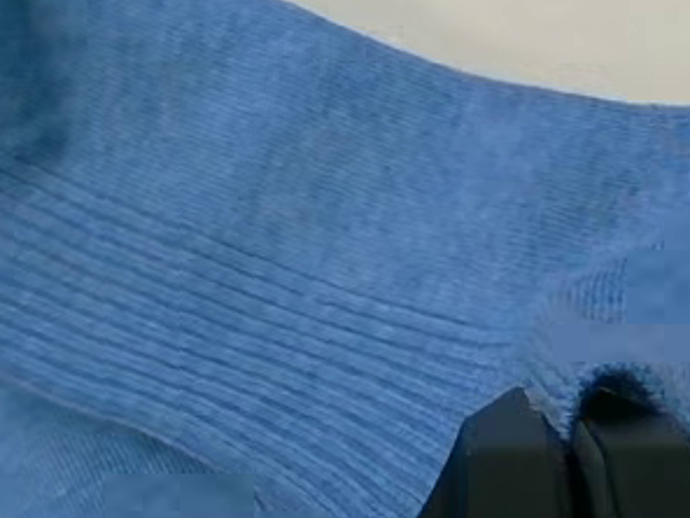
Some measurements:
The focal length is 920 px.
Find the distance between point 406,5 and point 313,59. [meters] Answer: 0.036 meters
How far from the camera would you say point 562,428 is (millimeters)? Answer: 78 millimeters
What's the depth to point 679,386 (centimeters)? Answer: 9.4 centimeters
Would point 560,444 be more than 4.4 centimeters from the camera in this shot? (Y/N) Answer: Y
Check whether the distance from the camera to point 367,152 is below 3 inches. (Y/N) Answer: N
